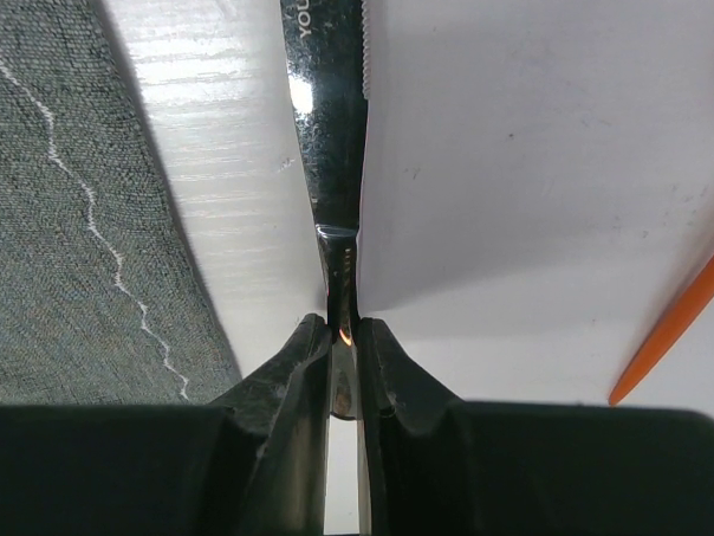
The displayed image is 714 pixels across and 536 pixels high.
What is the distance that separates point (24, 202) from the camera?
11.9cm

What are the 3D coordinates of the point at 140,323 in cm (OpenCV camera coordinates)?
(-7.4, 1.9, 15.6)

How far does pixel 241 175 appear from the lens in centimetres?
11.6

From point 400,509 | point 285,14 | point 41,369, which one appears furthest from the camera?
point 41,369

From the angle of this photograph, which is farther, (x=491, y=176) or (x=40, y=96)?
(x=491, y=176)

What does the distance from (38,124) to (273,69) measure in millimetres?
56

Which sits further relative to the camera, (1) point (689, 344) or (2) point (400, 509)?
(1) point (689, 344)

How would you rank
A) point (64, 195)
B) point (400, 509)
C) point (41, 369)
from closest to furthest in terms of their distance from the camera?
point (400, 509) < point (64, 195) < point (41, 369)

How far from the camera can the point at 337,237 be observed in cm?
12.0

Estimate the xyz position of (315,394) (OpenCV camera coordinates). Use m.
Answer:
(-0.009, 0.026, 0.095)

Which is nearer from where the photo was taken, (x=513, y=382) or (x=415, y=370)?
(x=415, y=370)

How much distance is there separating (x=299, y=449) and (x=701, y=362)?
190 millimetres

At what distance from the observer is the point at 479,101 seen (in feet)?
0.341

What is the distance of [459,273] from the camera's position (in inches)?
5.73

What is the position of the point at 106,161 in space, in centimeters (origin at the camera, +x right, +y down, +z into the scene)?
(-6.0, -2.5, 11.0)

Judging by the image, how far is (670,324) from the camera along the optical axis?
161 mm

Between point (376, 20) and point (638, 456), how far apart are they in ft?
0.285

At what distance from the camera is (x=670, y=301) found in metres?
0.158

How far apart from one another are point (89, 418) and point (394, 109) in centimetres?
9.0

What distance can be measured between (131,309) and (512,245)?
4.81 inches

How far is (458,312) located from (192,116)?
104 millimetres

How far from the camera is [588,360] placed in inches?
7.25

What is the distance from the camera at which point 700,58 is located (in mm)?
98
